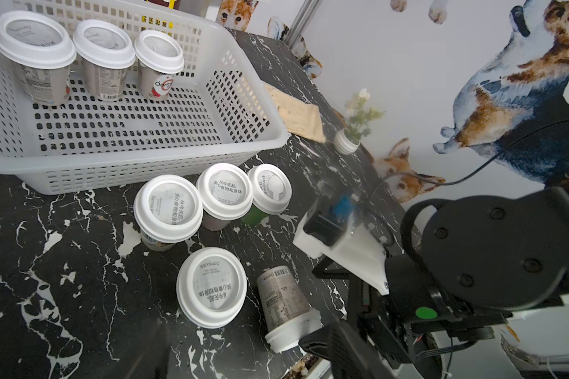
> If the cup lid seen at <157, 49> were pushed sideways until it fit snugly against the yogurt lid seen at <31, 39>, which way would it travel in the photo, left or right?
left
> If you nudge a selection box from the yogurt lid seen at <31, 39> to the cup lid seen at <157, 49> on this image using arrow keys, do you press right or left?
right
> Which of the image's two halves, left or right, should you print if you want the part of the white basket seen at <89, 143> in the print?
left
